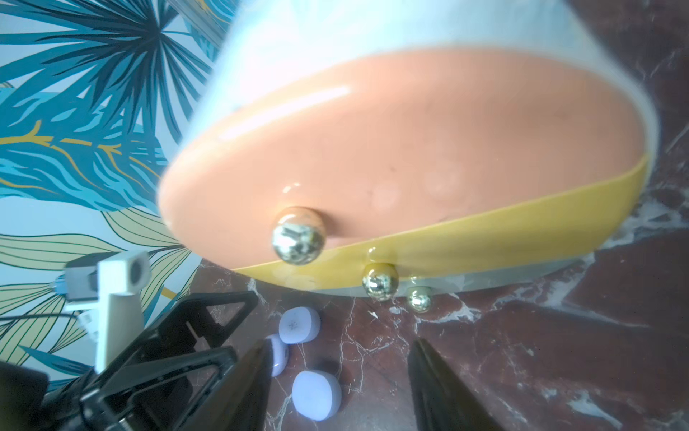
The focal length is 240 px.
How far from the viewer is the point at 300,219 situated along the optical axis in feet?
0.243

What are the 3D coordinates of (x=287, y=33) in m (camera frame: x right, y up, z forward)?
(-0.013, 0.042, 0.061)

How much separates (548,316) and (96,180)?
2.380 feet

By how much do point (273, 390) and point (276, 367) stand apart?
0.126 ft

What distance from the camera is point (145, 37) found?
1.678ft

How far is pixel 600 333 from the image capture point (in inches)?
7.17

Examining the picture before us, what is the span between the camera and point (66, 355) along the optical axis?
1.544 feet

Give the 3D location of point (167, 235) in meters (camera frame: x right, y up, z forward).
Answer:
(-0.410, -0.051, 0.581)

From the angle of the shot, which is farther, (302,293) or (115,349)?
(302,293)

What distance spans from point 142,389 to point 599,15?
0.529 m

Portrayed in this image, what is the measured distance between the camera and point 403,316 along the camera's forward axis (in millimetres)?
268

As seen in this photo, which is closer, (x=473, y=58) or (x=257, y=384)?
(x=473, y=58)

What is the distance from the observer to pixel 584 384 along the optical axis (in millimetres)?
178

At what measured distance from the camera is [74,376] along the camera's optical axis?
48.3 cm

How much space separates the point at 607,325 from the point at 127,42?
2.656 feet

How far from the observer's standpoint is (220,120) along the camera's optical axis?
0.198 ft

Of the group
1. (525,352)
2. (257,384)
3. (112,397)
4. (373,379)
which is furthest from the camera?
(373,379)

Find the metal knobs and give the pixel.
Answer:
[380, 286]
